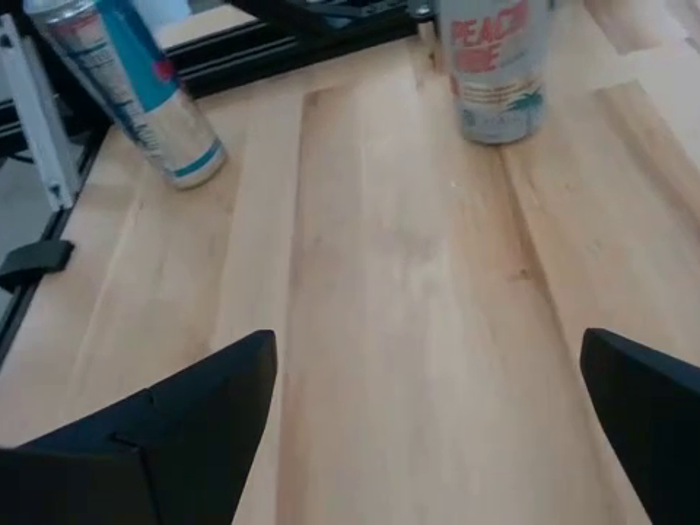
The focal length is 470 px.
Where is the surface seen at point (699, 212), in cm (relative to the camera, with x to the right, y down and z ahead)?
(17.4, -2.5, 22.1)

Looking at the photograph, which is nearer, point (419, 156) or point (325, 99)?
point (419, 156)

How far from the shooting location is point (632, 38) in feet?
1.017

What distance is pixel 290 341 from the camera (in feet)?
0.837

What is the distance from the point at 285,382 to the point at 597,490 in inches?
5.77

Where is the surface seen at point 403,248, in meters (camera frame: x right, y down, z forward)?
(0.031, -0.008, 0.267)

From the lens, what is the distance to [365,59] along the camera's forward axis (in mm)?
398

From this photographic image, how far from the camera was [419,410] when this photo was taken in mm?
210

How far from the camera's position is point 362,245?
0.278 meters

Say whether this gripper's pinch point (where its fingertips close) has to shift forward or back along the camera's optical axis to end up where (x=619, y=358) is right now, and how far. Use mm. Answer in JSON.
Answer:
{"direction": "back", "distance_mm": 20}

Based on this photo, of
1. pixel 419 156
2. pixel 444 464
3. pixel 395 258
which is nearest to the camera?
pixel 444 464

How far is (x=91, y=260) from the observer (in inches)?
13.85

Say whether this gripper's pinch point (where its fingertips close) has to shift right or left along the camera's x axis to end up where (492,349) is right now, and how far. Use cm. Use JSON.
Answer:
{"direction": "right", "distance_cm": 4.7}

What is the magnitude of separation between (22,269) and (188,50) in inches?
9.58

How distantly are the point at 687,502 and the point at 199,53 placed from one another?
493 mm

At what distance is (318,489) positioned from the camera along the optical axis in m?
0.205

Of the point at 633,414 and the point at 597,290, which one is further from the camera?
the point at 597,290

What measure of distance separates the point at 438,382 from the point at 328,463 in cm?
6.0

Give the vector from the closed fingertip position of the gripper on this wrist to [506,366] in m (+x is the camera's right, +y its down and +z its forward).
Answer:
(0.051, 0.028, 0.101)

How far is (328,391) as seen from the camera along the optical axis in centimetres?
23.1

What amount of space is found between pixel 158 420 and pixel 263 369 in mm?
33

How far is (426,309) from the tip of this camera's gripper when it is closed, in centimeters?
13.3

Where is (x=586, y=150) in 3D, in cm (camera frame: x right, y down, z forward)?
(13.9, -6.5, 26.6)

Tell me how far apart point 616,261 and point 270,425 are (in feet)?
0.608

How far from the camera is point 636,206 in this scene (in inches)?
9.23

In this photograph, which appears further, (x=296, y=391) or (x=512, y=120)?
(x=512, y=120)

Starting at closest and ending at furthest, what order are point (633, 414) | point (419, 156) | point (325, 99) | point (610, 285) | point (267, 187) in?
point (633, 414) → point (610, 285) → point (419, 156) → point (267, 187) → point (325, 99)
